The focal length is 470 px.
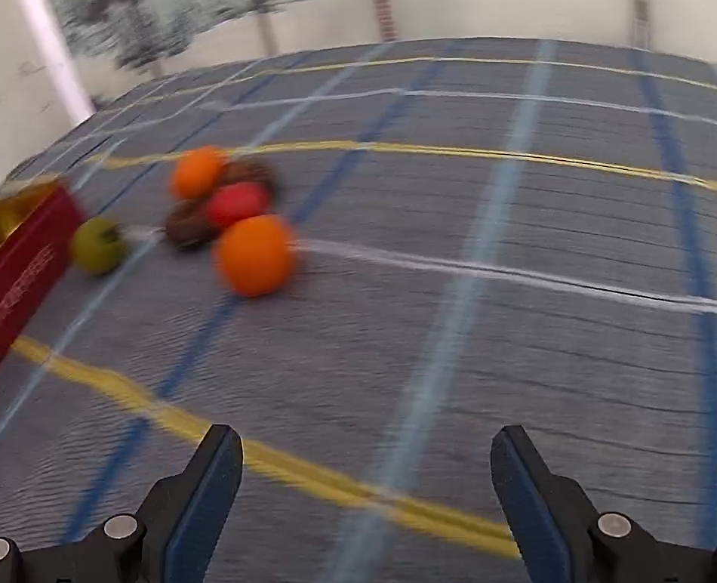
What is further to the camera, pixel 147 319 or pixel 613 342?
pixel 147 319

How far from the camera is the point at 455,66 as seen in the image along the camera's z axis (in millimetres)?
416

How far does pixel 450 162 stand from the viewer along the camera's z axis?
0.889 feet

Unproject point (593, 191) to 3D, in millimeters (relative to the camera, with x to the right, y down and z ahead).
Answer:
(126, -55, 224)

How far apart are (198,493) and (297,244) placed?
17.0cm

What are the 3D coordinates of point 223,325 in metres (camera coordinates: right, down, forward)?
(-0.061, 0.015, 0.205)

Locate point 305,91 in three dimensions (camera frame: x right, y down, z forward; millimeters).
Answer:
(-55, -204, 442)

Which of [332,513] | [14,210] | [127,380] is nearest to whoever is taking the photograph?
[332,513]

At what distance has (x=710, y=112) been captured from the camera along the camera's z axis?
27.9 centimetres

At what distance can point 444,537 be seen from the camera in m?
0.119

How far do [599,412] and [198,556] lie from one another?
0.416ft

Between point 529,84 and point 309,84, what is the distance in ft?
0.746

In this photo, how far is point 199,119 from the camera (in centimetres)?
45.8

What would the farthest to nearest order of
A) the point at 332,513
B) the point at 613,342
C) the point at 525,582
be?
the point at 613,342
the point at 332,513
the point at 525,582

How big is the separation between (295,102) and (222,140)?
84 millimetres

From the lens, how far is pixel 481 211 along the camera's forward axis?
0.750 ft

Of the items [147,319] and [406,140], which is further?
[406,140]

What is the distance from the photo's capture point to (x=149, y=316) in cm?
22.3

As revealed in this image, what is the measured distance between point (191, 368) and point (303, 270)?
0.070 m

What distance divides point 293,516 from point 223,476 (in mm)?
51

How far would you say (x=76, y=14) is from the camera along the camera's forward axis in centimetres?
126.6

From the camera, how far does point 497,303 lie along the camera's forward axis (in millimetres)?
180

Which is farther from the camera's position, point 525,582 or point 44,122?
point 44,122
